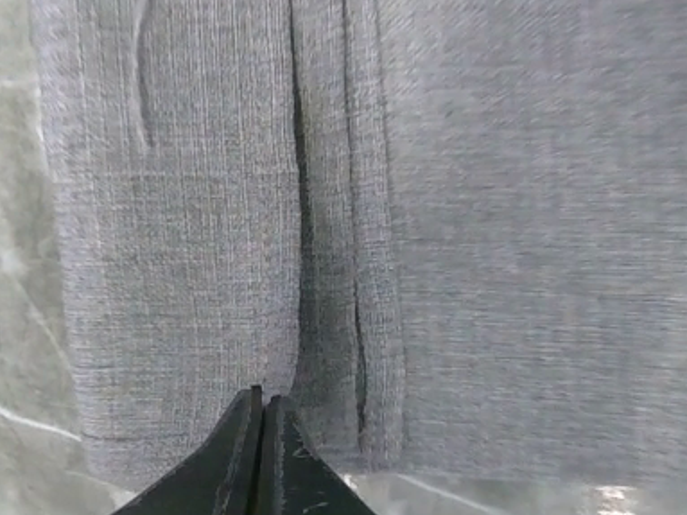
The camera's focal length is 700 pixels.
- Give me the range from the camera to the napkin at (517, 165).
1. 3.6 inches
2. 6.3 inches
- 2
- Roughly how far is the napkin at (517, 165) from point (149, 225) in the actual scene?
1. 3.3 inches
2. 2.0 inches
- 1
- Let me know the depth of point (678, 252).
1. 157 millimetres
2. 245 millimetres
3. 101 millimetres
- 1
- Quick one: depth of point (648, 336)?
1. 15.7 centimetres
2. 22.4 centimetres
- 1
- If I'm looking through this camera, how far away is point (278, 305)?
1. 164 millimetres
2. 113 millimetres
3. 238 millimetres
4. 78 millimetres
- 1
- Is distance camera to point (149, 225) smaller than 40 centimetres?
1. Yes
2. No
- 1
